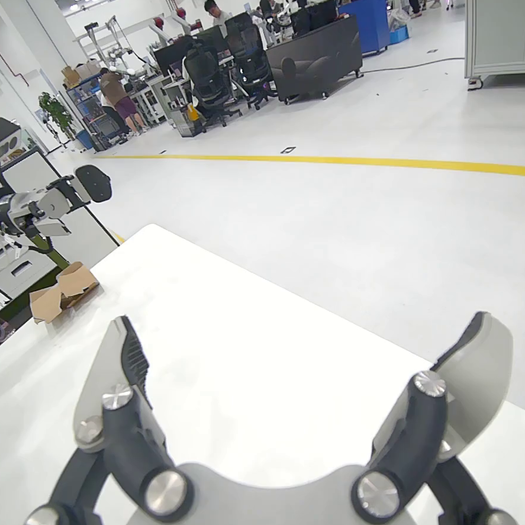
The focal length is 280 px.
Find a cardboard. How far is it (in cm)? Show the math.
Pixel: (77, 281)
Opposite edges: (32, 312), (90, 272)
Span in the image = sqrt((90 - 32)**2 + (312 - 272)**2) = 70 px
Physical span ~ 14.2 cm
Depth = focal length * physical span / span in the image = 280 * 14.2 / 70 = 56.8 cm
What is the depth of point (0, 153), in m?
0.34
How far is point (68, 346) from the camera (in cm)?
53.3
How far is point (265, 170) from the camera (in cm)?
228.6
